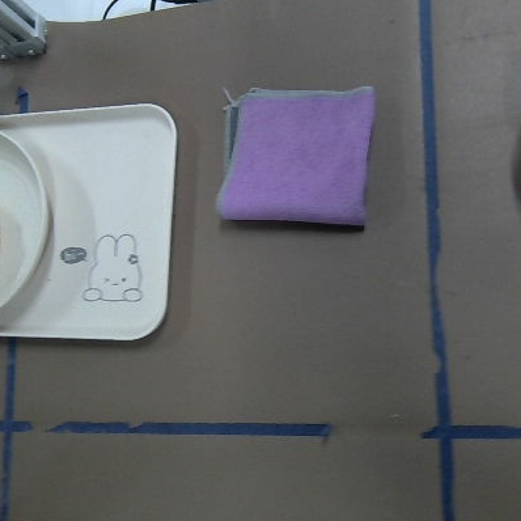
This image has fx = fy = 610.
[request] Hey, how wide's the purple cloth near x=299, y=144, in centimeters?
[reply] 12.3
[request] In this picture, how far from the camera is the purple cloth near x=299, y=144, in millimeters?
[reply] 518
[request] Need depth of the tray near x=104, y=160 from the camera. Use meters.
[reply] 0.579
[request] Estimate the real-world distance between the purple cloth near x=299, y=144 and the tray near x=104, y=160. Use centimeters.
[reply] 19.4
